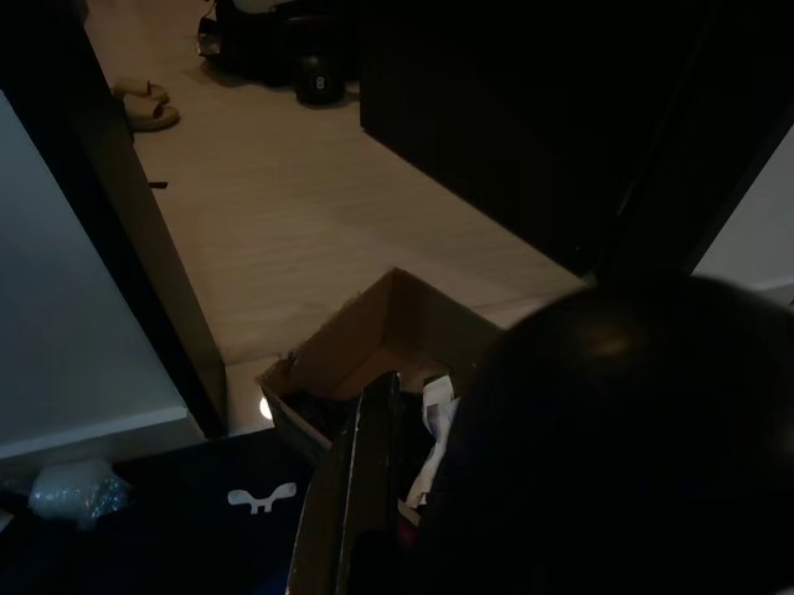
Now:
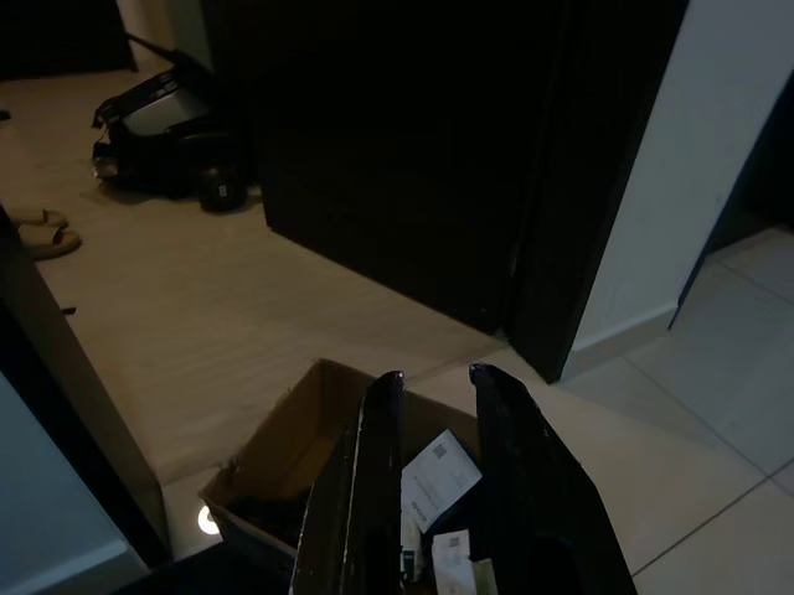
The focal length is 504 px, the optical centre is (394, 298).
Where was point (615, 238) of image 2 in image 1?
[759, 187]
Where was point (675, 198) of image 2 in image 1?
out of view
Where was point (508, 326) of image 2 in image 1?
[600, 270]
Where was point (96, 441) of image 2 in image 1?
[163, 309]
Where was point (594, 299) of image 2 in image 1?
[712, 255]
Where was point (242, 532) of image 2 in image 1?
[292, 423]
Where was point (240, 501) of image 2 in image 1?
[294, 394]
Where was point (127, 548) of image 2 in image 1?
[187, 415]
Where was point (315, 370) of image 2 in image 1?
[388, 278]
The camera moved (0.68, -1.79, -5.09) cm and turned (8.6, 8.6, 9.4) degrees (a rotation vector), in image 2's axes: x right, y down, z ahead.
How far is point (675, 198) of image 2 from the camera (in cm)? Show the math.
In image 1: out of view, so can't triangulate
Depth ≈ 80.9 cm
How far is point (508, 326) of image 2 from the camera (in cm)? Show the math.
In image 1: (600, 270)
Lens distortion: small
Corrected for the turn = (600, 270) rotated by (-8.6, -8.6, -9.4) degrees = (515, 319)
Disparity in x = 515 − 508 = 7 px, too small to triangulate
Depth ≈ 104.7 cm
